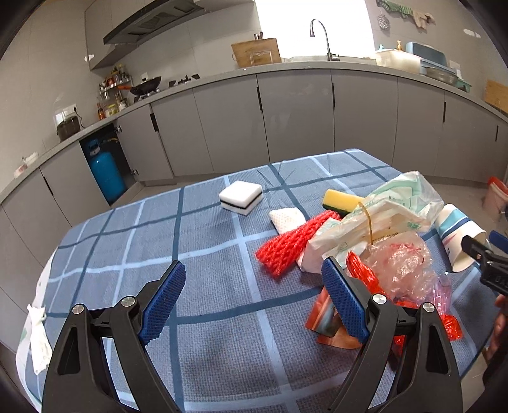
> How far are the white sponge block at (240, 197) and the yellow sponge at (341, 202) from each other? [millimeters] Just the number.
153
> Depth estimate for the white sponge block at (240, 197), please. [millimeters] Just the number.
310
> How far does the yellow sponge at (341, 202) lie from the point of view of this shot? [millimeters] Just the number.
245
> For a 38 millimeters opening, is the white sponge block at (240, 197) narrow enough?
No.
